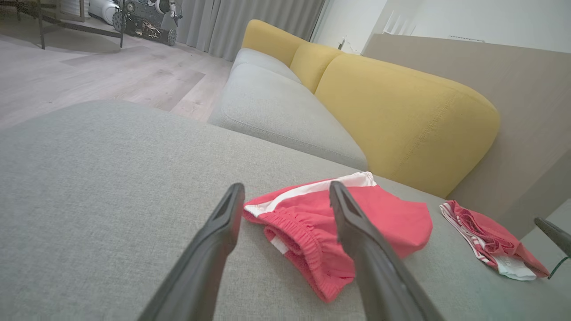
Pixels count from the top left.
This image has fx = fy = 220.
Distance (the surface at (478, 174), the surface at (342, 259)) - 33.3in
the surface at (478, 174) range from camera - 29.8in
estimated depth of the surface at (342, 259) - 8.0in
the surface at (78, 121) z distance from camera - 12.1in
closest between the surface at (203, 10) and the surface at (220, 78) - the surface at (220, 78)
